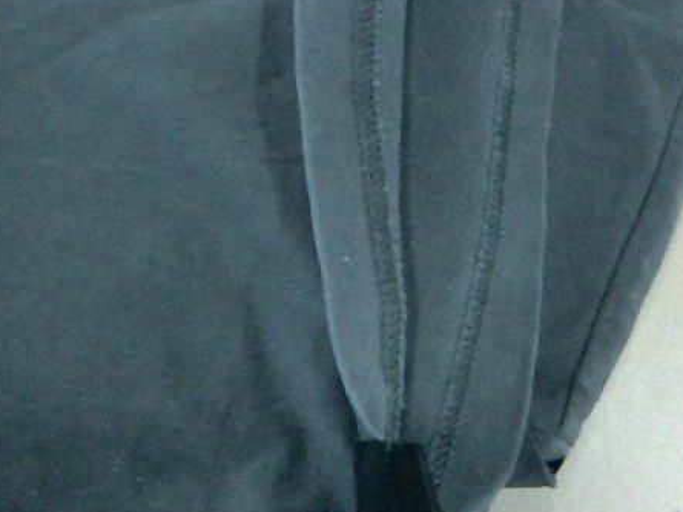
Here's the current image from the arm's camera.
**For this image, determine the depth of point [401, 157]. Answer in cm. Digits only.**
20.4

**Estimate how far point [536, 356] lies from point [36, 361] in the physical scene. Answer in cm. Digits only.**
13.6

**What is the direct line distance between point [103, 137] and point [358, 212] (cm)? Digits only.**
7.4

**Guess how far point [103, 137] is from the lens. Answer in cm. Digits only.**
19.5

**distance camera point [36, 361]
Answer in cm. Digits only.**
18.0

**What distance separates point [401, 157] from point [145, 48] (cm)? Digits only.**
8.0

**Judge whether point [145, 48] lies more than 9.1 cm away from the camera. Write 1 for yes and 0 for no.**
1

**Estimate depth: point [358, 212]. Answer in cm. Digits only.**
18.8

